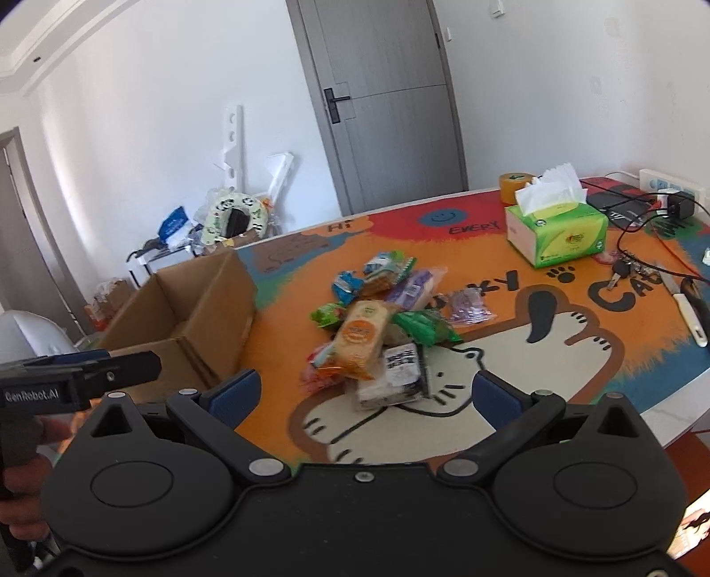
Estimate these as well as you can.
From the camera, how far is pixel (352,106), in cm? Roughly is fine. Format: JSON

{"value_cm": 178}

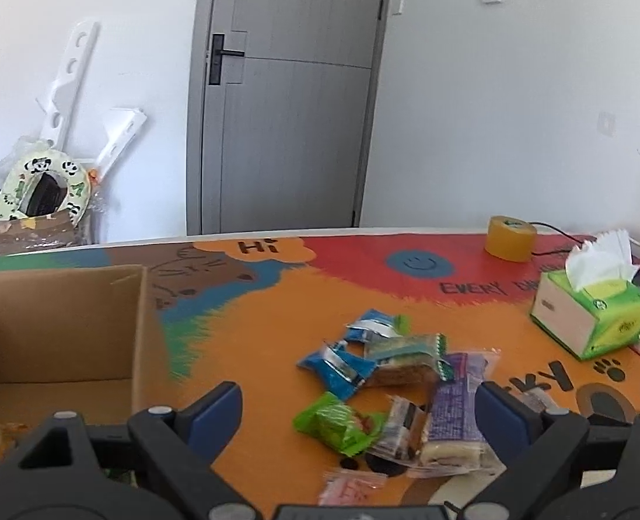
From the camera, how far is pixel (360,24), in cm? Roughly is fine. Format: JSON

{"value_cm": 182}

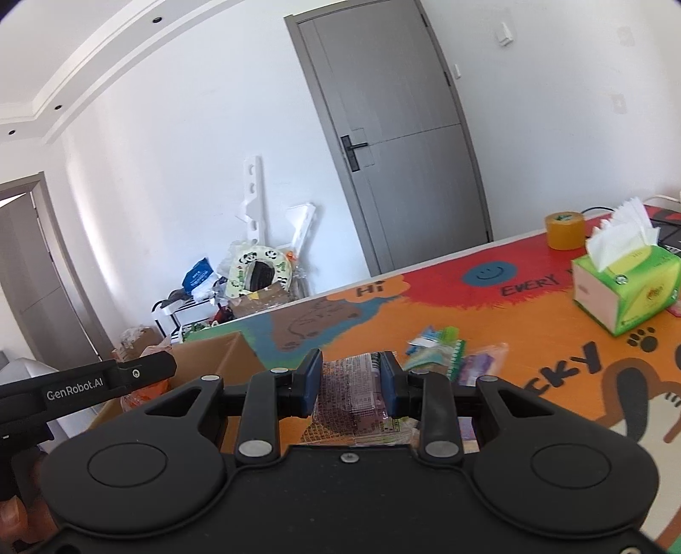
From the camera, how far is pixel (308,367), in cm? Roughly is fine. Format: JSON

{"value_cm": 11}

